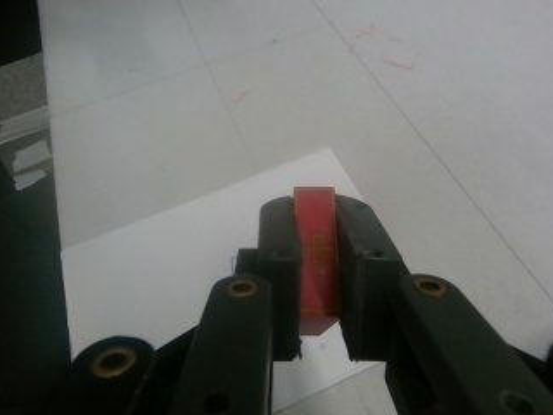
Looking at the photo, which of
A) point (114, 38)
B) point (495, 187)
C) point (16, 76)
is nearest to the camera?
point (495, 187)

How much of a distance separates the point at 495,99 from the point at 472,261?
0.107 meters

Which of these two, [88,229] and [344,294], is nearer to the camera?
[344,294]

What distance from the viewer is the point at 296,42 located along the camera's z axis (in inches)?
10.07

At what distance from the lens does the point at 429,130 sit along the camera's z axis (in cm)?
20.8

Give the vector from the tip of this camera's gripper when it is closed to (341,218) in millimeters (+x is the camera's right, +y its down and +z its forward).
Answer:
(7, -4, -19)

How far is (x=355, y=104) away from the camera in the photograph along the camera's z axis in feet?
0.728

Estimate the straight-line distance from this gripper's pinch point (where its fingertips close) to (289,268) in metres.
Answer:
0.036

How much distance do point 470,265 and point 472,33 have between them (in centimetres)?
16.7

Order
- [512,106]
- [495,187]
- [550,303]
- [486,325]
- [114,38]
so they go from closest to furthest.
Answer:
[486,325]
[550,303]
[495,187]
[512,106]
[114,38]

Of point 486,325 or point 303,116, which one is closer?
point 486,325

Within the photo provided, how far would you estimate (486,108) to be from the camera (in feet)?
0.697

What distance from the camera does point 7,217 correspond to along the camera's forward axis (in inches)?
8.07

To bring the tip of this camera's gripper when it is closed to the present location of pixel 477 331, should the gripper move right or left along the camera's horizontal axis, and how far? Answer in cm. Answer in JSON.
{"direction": "right", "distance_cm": 2.2}

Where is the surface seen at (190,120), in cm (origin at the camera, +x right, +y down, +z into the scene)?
(-5.2, -5.3, 22.7)

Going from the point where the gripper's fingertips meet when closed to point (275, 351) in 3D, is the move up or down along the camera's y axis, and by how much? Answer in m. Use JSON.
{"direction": "down", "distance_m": 0.024}

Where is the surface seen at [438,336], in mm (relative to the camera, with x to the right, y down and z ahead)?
(25, 20, 58)

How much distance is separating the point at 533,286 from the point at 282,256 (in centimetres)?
13.9

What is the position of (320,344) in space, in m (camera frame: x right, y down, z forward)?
(0.018, 0.057, 0.155)

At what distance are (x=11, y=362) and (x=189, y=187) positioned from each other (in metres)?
0.111

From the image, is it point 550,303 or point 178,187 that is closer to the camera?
point 550,303

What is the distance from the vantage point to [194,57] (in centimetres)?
25.6

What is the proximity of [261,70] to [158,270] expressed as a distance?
0.144m

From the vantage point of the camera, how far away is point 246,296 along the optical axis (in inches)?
2.72

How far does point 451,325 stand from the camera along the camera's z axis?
0.060m

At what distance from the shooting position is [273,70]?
0.244 m
